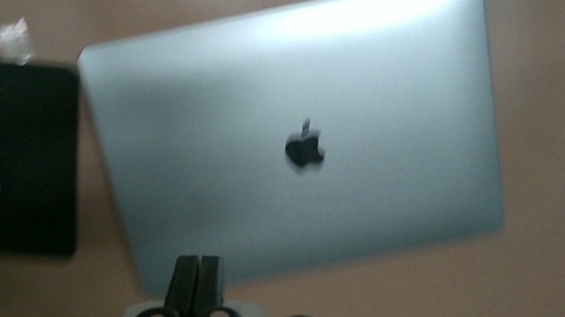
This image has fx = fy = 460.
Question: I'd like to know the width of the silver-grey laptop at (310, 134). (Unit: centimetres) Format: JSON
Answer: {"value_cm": 20.8}

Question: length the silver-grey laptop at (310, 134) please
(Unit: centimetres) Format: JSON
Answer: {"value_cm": 30.3}

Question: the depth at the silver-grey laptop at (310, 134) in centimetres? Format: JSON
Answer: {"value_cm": 35.2}

